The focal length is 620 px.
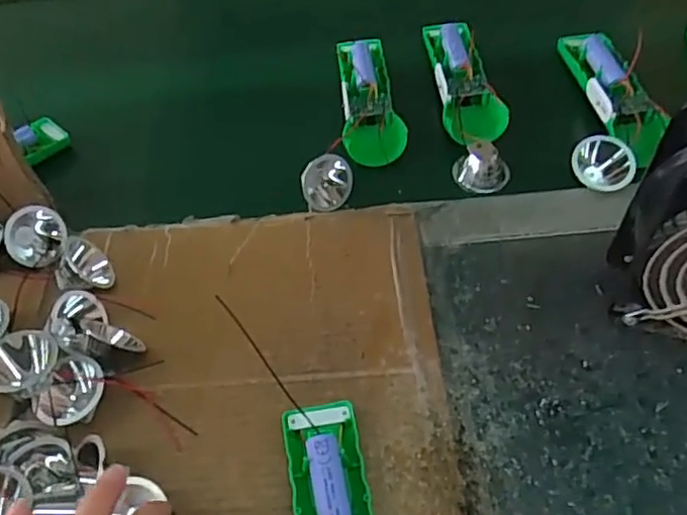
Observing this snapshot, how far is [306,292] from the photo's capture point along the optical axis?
42.3 cm

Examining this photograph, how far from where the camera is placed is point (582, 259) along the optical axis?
429mm

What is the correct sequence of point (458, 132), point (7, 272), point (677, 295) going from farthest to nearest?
point (458, 132) → point (7, 272) → point (677, 295)

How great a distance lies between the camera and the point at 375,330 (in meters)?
0.40

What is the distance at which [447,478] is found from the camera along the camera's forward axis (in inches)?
13.84

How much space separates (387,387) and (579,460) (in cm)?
11.5

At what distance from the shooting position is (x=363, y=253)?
43.6cm

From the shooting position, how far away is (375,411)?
37.4 centimetres

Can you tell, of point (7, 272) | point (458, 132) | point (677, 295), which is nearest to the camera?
point (677, 295)

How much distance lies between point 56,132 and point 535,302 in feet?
1.34

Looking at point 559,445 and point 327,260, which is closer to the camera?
point 559,445

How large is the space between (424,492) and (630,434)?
0.409 ft

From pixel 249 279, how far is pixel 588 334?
22.5cm

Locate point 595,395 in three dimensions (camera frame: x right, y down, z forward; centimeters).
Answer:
(15.0, 8.2, 37.9)

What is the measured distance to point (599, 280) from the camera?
41.9 centimetres

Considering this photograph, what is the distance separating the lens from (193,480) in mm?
343

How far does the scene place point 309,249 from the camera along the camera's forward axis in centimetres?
44.2

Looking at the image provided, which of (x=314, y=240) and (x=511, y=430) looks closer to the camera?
(x=511, y=430)

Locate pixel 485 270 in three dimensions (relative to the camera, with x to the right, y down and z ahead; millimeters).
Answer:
(97, 9, 429)

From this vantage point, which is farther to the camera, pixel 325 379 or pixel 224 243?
pixel 224 243

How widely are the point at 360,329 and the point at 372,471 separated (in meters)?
0.09

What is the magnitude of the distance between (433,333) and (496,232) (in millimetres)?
94

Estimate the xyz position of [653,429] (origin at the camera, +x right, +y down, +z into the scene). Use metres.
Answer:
(0.178, 0.099, 0.366)
